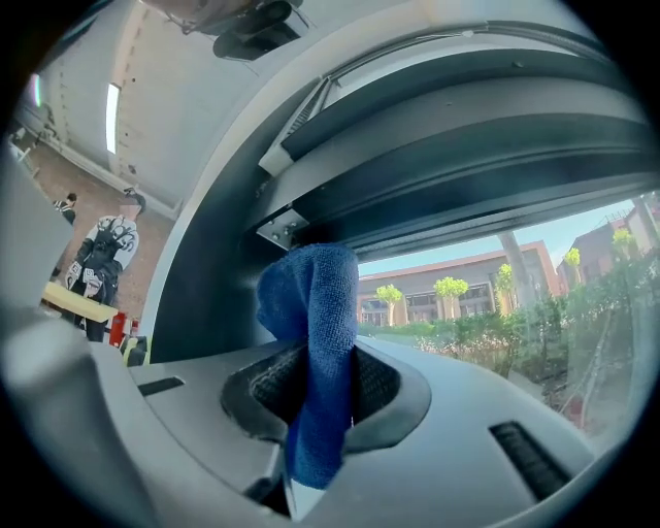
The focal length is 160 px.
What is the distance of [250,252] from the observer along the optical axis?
5.54 inches

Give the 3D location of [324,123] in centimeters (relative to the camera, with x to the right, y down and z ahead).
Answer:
(-0.6, -12.4, 11.3)

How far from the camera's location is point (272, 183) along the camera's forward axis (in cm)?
14.7

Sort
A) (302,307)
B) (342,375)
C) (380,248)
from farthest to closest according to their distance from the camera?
1. (380,248)
2. (302,307)
3. (342,375)

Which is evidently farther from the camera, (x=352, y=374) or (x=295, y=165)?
(x=295, y=165)

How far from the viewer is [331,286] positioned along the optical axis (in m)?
0.093

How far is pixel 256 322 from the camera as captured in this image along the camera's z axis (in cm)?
13.9

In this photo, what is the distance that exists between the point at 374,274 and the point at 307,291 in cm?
8.7

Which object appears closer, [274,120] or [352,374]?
[352,374]

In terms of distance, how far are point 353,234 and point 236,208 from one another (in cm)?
11.6

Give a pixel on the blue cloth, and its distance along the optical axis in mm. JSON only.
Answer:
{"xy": [308, 300], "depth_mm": 99}

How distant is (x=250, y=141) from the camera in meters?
0.151

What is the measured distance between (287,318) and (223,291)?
0.062 m

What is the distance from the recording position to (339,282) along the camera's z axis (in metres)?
0.094

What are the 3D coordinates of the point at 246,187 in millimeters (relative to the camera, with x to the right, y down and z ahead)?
(-89, -78, 143)

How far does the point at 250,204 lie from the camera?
14.5 centimetres

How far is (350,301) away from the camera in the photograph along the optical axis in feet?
0.295

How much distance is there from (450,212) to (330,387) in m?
0.151
